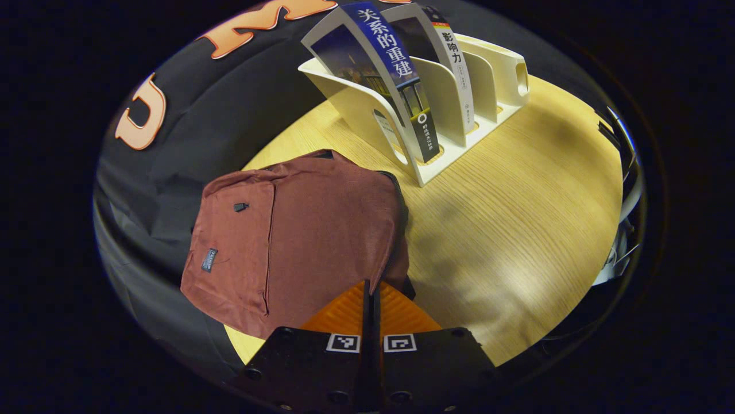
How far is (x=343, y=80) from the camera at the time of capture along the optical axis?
145 mm

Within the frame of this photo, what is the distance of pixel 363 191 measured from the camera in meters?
0.193

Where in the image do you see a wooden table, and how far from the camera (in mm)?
(517, 230), 152 mm

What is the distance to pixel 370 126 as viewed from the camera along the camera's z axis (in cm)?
20.5

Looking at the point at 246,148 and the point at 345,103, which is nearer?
the point at 345,103

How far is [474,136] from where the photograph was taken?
0.220 m

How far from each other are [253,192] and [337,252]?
19.1 centimetres

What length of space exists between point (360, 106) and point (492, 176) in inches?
7.31

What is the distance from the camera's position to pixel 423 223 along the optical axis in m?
0.202

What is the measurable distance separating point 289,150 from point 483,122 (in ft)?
1.472

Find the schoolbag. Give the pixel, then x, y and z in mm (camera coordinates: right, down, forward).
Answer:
(293,236), at (-88, 35, 202)

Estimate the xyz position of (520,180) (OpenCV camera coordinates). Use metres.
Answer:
(0.195, -0.041, 0.171)

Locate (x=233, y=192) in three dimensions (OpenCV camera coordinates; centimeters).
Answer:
(-23.9, -3.5, 26.6)

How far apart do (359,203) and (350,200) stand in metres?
0.011

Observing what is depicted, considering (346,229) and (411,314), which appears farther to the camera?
(346,229)

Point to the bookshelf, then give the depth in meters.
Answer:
(442,108), 0.183 meters

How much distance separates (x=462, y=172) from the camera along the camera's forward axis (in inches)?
8.29

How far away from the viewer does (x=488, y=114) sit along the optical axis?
0.207 meters

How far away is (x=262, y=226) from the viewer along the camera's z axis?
0.230 meters
